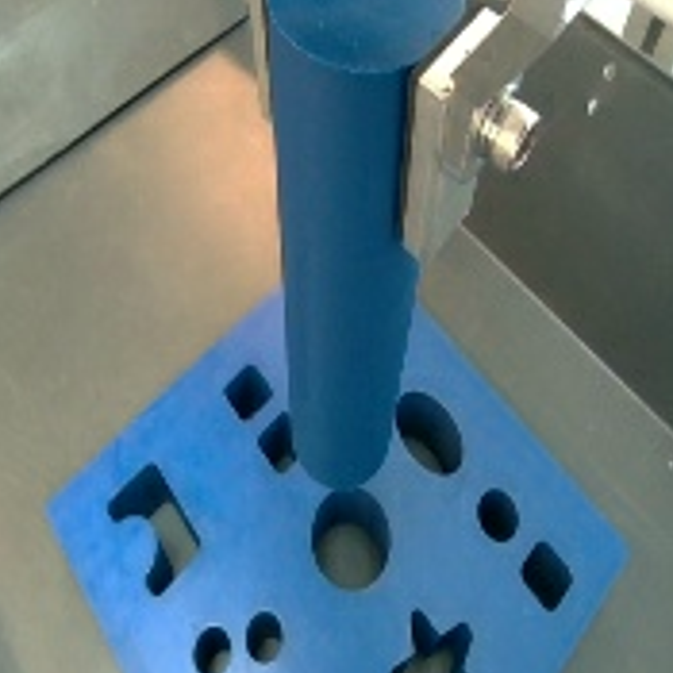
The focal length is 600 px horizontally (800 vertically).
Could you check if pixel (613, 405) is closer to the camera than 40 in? Yes.
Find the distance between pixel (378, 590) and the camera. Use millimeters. Looks like 322 mm.
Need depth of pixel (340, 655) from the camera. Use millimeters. Around 309 mm.
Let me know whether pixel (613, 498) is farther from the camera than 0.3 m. Yes.
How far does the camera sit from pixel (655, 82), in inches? 12.9 in, roughly.
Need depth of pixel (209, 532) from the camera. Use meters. Looks like 0.329 m.
